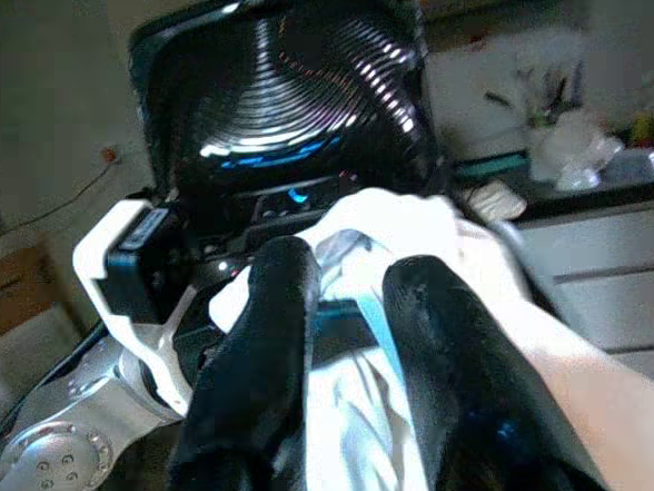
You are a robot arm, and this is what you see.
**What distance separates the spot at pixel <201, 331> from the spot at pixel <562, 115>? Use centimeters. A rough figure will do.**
Close to 133 centimeters.

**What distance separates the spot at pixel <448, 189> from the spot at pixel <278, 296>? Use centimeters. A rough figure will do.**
Close to 67 centimeters.

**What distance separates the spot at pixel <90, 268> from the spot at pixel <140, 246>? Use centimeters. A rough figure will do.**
Close to 2 centimeters.

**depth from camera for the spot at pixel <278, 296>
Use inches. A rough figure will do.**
Close to 3 inches.

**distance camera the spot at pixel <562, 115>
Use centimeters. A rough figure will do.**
Maybe 125 centimeters.

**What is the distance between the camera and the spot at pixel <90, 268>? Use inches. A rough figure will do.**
7 inches.

